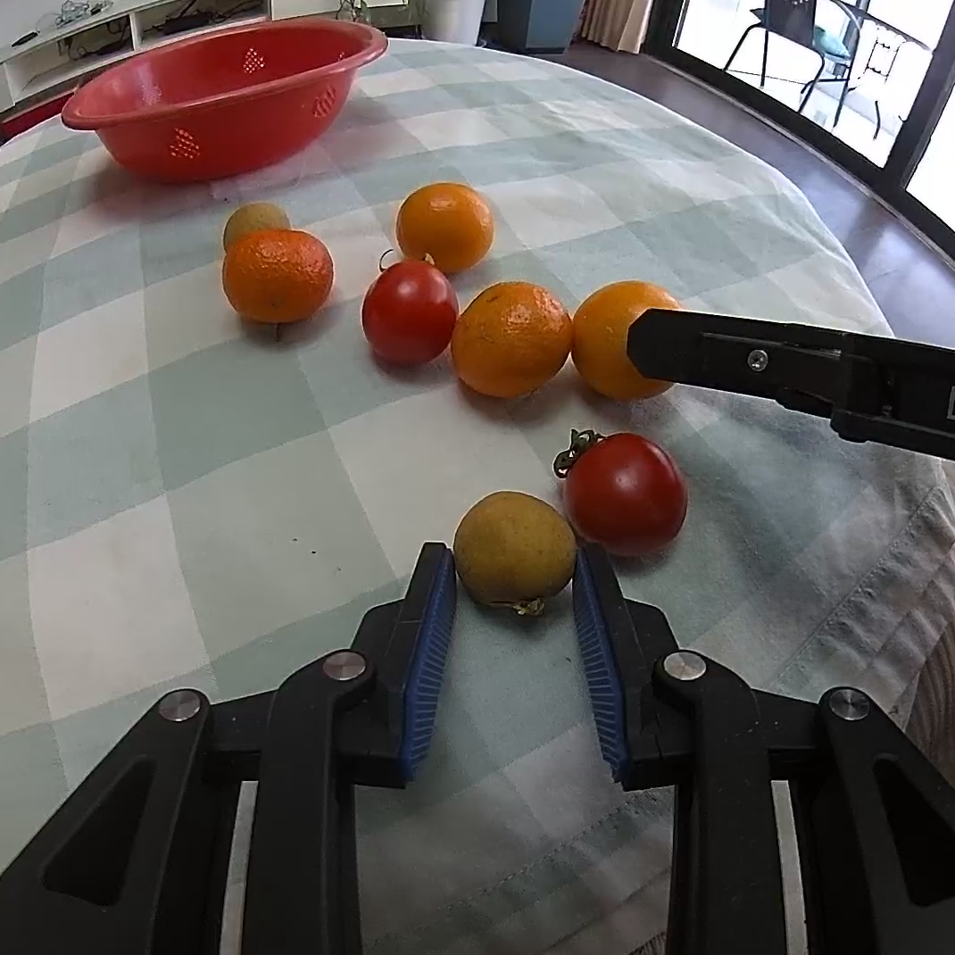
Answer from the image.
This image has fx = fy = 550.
Question: Splitting the image down the middle, would the left piece hold more or less of the red tomato @ <626, 491> than the right piece?
(a) less
(b) more
Answer: (a)

Question: Would it be wrong to say the red tomato @ <626, 491> is in the left half of the picture?
(a) no
(b) yes
Answer: (b)

